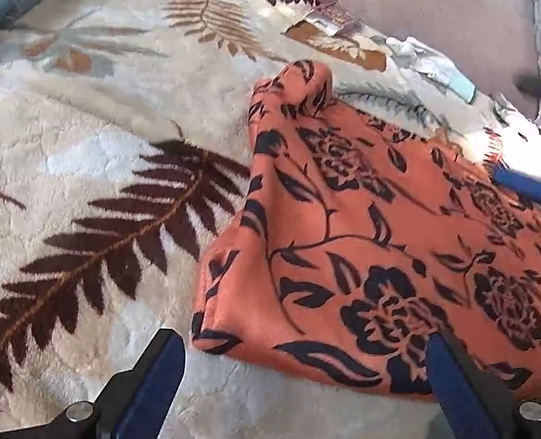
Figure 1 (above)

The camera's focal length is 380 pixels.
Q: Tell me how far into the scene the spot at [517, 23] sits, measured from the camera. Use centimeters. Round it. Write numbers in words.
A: Fifty-nine centimetres.
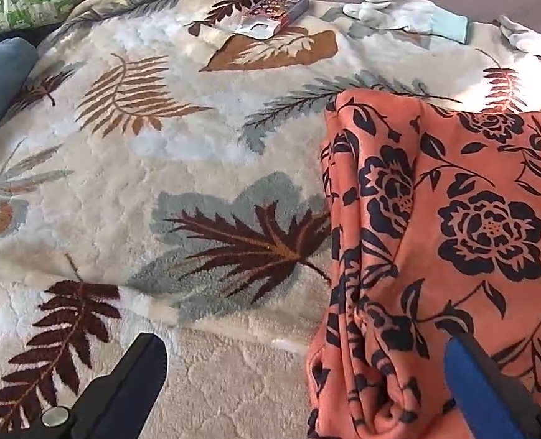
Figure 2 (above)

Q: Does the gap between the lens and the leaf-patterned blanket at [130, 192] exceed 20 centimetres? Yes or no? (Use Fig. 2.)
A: Yes.
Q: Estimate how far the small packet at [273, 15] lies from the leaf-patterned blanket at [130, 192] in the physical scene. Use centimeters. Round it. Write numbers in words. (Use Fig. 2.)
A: Thirty-two centimetres.
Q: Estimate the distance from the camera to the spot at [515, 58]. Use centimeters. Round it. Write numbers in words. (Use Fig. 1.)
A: Fifty-nine centimetres.
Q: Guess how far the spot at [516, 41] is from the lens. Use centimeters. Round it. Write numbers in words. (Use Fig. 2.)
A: Forty-two centimetres.
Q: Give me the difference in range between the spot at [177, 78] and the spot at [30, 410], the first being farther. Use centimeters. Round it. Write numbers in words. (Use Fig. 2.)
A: Twenty-one centimetres.
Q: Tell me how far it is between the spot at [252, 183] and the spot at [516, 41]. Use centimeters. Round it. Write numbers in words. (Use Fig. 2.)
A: Forty-four centimetres.
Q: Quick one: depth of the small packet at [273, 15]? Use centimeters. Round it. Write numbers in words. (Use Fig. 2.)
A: Forty-six centimetres.
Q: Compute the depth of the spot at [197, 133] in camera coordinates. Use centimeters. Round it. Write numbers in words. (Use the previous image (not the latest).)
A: Twenty-five centimetres.
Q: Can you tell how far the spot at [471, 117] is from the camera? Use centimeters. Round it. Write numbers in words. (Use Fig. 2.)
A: Twenty-eight centimetres.
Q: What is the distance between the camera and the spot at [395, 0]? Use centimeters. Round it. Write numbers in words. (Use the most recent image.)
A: Forty-six centimetres.
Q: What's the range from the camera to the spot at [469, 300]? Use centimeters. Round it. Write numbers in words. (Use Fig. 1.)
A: Twenty centimetres.
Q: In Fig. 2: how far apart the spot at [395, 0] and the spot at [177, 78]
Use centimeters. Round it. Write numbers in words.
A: Thirty-two centimetres.
